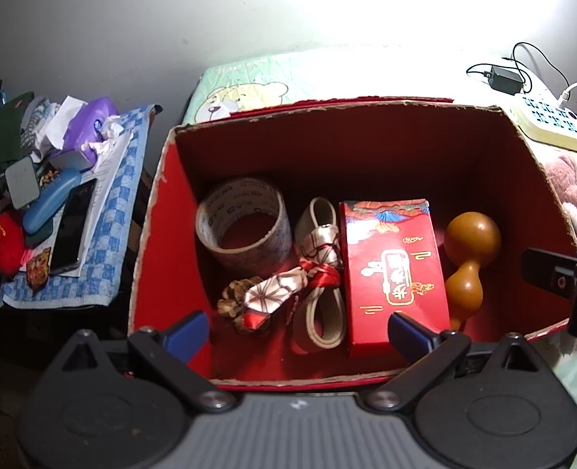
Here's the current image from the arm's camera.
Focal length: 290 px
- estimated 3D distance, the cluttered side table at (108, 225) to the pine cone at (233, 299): 271 mm
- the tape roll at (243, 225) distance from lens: 318 mm
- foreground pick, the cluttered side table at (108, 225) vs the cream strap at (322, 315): the cream strap
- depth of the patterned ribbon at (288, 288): 209 mm
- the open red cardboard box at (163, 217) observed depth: 194 mm
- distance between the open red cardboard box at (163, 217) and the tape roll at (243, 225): 130 mm
